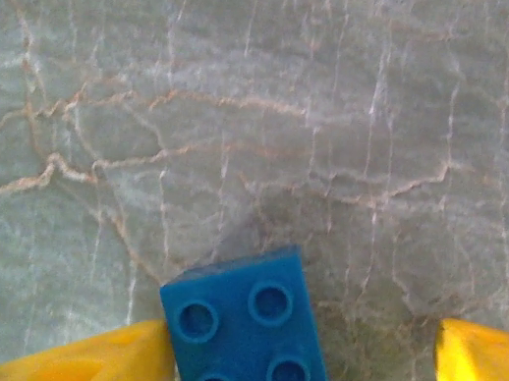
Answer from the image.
Which way should the gripper move sideways to line up with the blue lego located at (239, 314), left or right? Answer in JSON. -> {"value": "left"}
Considering only down and up in the image, which one backs the gripper off from the blue lego located at (239, 314)? Answer in JSON. -> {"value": "down"}
